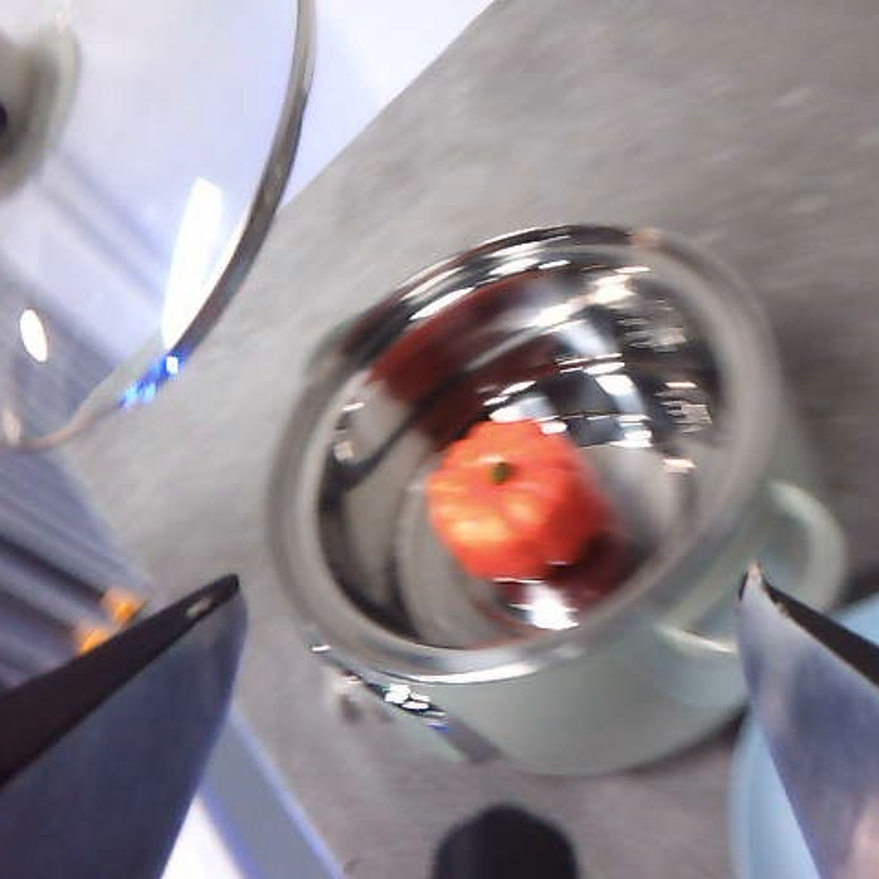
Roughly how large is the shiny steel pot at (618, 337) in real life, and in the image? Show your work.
True size ≈ 25.1 cm
Edge pixels: (455, 256), (635, 762)
Size in the image = sqrt((635 - 455)^2 + (762 - 256)^2) = 537 px
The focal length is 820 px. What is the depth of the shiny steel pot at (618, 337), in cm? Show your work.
Depth = focal length * true size / size in the image = 820 * 25.1 / 537 = 38.3 cm
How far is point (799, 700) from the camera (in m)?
0.11
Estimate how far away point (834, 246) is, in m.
0.51
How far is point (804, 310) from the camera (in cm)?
48.8
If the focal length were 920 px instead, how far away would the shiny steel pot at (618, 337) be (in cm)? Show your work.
Depth = focal length * true size / size in the image = 920 * 25.1 / 537 = 43.0 cm
